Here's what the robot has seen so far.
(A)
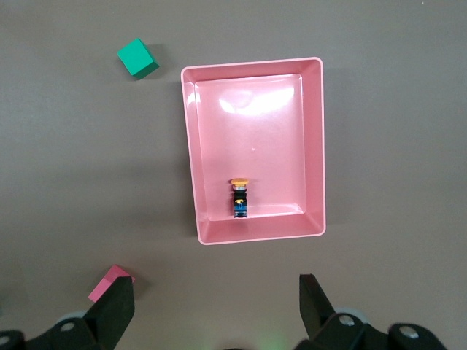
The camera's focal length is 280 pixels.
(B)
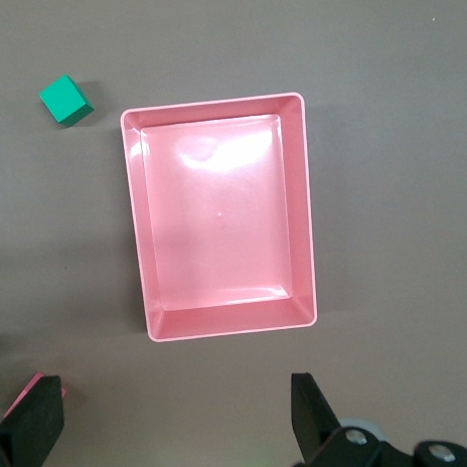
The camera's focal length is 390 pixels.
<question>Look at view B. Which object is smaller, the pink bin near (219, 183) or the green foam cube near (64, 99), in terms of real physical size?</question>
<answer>the green foam cube</answer>
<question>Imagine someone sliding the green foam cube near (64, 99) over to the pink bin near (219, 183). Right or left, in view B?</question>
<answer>right</answer>
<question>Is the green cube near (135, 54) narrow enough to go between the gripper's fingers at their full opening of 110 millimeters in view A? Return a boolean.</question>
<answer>true</answer>
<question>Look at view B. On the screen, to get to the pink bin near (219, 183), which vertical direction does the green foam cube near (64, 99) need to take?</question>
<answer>down</answer>
